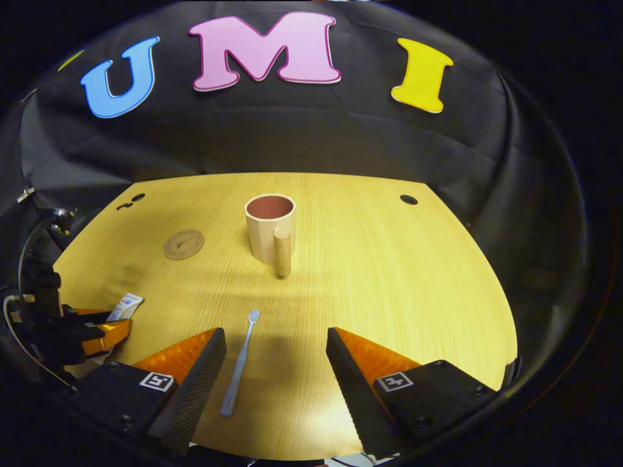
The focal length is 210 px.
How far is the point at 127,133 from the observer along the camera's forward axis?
0.383 meters

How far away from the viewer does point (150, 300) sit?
0.821 ft

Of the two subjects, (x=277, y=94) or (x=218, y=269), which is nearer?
(x=218, y=269)

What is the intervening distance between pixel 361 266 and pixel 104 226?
27.69 inches

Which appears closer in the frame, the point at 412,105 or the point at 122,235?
the point at 122,235

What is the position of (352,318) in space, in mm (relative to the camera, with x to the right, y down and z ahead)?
(60, 132, 265)

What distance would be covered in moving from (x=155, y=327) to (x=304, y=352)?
221 millimetres

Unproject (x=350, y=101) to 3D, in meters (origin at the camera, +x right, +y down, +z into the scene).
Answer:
(0.118, -0.376, 0.426)

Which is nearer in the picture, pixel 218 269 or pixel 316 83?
pixel 218 269

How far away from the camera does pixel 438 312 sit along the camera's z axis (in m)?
0.270

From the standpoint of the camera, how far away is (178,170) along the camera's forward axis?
0.565m

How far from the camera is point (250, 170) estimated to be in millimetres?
596

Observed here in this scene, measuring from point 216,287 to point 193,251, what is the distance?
11.1cm

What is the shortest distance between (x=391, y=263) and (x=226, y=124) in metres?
0.539

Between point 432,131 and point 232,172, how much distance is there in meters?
0.639

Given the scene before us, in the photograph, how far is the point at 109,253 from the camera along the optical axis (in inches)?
12.41

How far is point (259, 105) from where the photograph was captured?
1.381ft

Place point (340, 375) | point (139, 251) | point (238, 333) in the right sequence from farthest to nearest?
point (139, 251), point (238, 333), point (340, 375)

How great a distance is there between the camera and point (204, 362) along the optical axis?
0.276 feet

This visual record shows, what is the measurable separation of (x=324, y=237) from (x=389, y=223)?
0.519 ft

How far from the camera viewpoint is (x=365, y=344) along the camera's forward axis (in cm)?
11.5

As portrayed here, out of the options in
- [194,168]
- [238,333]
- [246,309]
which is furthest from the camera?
[194,168]

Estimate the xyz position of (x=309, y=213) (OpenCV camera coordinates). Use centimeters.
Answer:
(-0.4, -4.9, 45.7)
